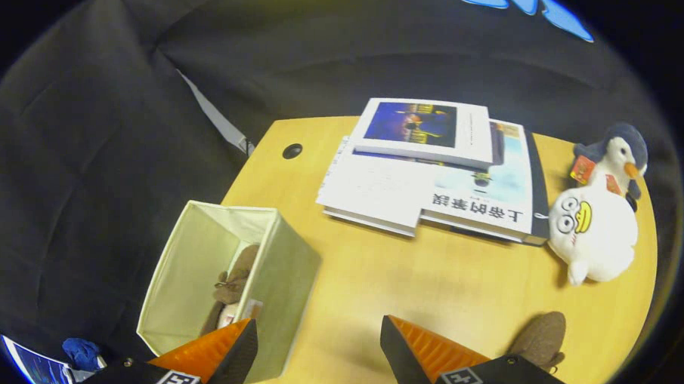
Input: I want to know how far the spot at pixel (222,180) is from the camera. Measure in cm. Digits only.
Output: 98.5
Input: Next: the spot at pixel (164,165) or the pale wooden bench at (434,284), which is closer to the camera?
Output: pale wooden bench at (434,284)
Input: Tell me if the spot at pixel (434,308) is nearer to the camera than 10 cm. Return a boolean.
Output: false
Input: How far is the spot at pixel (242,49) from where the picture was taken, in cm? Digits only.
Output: 55.6
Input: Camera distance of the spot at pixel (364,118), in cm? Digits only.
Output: 46.6
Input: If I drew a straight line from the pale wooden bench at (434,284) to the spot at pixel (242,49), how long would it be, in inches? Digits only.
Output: 31.1
